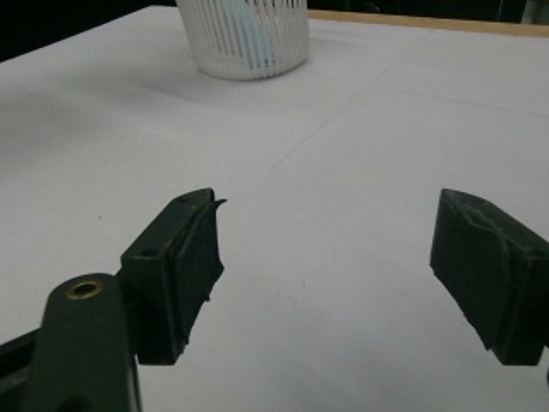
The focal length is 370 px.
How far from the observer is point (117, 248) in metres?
0.215

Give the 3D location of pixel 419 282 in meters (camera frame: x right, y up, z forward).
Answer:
(0.066, -0.035, 0.166)

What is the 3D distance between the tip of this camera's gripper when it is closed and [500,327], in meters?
0.053

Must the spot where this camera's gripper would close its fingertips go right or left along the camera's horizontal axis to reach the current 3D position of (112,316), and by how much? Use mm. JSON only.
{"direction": "left", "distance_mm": 41}

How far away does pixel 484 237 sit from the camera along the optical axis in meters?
0.077

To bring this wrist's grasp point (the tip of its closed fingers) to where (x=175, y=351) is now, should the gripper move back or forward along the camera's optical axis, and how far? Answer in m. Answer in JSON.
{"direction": "back", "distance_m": 0.036}

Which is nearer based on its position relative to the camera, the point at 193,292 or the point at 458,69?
the point at 193,292

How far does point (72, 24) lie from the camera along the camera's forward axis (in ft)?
2.303

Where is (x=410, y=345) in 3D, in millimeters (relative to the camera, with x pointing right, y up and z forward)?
(54, -56, 145)

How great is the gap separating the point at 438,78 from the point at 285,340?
25.7 cm

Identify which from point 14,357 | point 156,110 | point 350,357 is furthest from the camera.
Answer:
point 156,110

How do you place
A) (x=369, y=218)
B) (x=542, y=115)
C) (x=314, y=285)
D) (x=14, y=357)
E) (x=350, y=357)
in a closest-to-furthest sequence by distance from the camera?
(x=14, y=357) < (x=350, y=357) < (x=314, y=285) < (x=369, y=218) < (x=542, y=115)

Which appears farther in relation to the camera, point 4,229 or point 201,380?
point 4,229

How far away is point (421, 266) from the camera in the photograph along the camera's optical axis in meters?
0.172

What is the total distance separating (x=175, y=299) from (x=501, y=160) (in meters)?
0.216

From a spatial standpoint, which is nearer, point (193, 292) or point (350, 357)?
point (193, 292)

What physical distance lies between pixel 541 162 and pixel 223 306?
7.78 inches

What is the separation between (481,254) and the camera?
0.078 meters

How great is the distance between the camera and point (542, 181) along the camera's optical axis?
19.9 cm

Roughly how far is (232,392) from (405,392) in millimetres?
65

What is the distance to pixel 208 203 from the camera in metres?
0.092

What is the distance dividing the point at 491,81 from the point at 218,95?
230mm

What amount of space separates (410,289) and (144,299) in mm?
127

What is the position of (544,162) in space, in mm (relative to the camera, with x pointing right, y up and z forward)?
(159, 26, 209)

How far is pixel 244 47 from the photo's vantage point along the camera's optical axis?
328mm

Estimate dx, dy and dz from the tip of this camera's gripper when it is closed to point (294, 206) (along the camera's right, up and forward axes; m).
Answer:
(-0.004, 0.006, 0.104)

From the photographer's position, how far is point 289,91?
32.7cm
